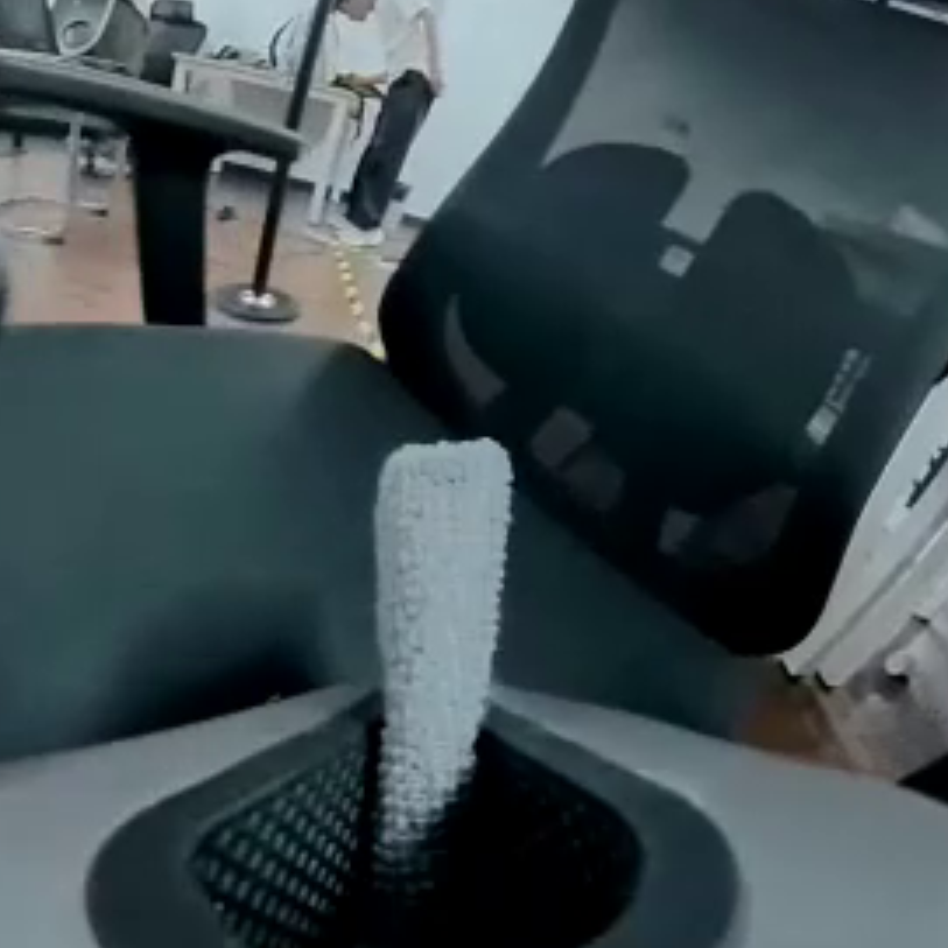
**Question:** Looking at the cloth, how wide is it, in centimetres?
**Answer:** Maybe 2.0 cm.

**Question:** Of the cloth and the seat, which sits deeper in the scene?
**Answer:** Probably the seat.

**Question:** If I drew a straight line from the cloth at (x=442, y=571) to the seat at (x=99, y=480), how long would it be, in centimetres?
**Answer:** Roughly 23.0 cm in a straight line.

